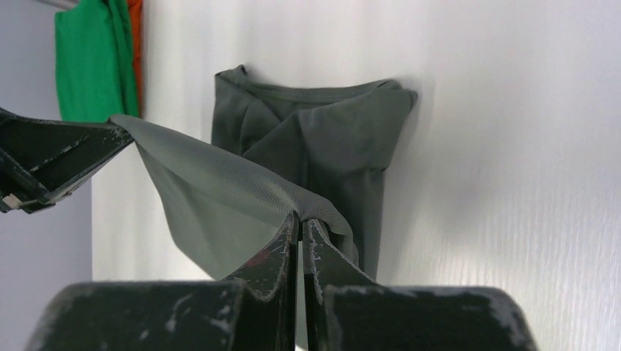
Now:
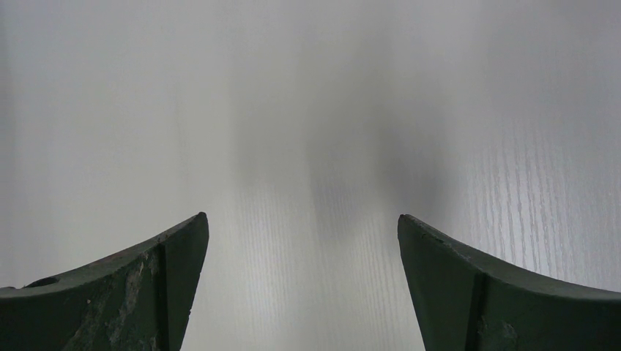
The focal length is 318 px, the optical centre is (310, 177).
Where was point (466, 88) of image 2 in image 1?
out of view
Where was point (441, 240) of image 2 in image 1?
on the gripper
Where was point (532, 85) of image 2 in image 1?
out of view
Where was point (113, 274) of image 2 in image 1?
on the gripper
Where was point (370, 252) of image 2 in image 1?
out of view
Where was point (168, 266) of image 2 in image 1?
on the gripper
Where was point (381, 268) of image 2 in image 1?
out of view
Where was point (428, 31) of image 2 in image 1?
out of view
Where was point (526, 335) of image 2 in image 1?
on the gripper
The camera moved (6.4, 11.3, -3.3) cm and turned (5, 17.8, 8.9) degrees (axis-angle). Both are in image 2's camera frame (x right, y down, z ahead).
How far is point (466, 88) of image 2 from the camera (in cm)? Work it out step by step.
Match in image 1: out of view, so can't triangulate
Depth by eye: about 19.6 cm
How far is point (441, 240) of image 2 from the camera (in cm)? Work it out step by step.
Match in image 1: it moves with the camera, so can't triangulate
Depth by eye: about 10.8 cm
